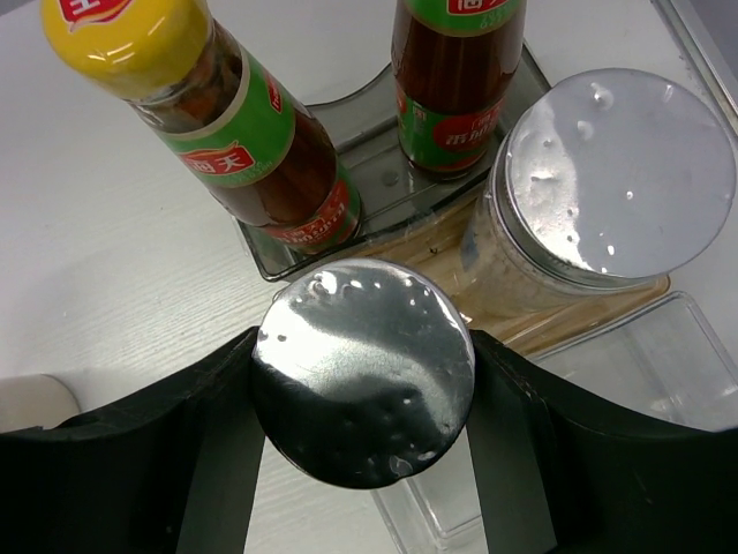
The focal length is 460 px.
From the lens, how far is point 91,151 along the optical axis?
11.91 inches

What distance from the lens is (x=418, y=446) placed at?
10.5 centimetres

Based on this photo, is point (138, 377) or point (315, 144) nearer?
point (315, 144)

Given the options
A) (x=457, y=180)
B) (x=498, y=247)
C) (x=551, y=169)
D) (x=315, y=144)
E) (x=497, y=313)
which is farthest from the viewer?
(x=457, y=180)

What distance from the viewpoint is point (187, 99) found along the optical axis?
10.6 centimetres

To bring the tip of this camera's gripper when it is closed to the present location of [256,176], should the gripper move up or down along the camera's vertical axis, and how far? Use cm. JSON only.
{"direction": "up", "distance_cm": 5.3}

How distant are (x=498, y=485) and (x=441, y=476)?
6.44 inches

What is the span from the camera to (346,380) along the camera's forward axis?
10.7 centimetres

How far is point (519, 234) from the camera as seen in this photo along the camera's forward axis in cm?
11.9

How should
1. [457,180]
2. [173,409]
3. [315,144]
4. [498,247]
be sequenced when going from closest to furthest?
[173,409], [498,247], [315,144], [457,180]

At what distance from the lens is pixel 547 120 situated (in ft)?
0.386

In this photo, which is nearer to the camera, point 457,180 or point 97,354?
point 457,180

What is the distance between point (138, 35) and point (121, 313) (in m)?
0.237

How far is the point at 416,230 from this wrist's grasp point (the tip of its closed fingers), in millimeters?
97

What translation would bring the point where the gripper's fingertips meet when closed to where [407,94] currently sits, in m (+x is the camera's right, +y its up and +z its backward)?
(0.018, 0.097, -0.041)

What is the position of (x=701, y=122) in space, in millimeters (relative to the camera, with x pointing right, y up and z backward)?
(85, 38, -113)

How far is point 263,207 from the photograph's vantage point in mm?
166

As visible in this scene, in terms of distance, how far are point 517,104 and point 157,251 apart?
0.745 feet

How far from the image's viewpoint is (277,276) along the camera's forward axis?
20.9cm

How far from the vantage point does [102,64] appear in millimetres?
88

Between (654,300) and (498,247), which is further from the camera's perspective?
(654,300)

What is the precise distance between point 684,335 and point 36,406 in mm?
362

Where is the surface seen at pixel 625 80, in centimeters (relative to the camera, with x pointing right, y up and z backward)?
(6.8, 5.1, -11.7)

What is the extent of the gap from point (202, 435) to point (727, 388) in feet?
0.902

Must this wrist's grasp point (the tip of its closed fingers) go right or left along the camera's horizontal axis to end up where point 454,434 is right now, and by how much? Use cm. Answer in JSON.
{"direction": "right", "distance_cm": 2.1}

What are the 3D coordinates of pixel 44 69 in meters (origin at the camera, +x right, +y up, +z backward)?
(-0.225, 0.144, -0.315)
